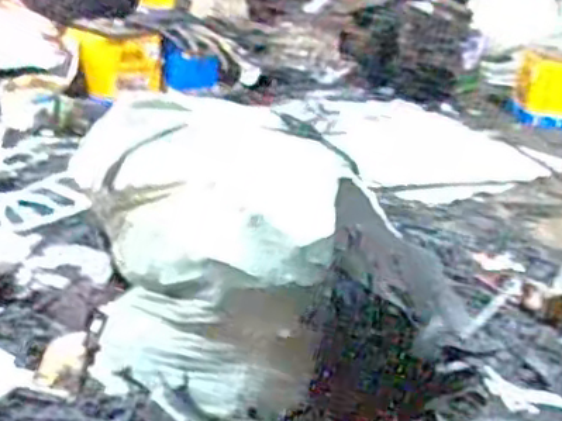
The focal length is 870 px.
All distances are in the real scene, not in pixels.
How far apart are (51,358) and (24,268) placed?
1.047ft

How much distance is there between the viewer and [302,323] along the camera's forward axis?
124.9cm

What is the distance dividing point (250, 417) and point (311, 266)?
23.2 cm

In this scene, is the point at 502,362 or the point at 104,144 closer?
the point at 502,362

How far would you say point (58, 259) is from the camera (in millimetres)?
1751

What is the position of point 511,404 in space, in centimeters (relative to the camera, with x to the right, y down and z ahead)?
(34.7, 29.2, 131.5)

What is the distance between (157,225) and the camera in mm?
1450

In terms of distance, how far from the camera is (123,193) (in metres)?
1.517

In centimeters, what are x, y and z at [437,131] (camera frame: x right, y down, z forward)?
(50.9, -25.7, 284.5)

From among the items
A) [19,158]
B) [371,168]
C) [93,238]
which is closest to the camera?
[93,238]

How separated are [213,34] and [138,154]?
1444 mm

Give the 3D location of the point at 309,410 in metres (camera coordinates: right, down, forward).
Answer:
(0.040, 0.284, 1.236)

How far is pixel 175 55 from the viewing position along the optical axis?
2825mm

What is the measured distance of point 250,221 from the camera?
128.3 cm

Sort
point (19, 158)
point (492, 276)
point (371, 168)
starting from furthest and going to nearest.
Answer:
point (371, 168)
point (19, 158)
point (492, 276)

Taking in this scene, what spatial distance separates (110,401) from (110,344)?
13.7 centimetres

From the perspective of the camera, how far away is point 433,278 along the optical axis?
152.5cm

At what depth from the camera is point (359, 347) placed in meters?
1.260

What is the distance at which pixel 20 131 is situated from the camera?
2.466 m

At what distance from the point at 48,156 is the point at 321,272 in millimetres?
1366

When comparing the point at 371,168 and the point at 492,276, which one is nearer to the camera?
the point at 492,276

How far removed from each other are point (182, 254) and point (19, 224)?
69.3 cm

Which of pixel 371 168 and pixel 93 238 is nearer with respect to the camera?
pixel 93 238
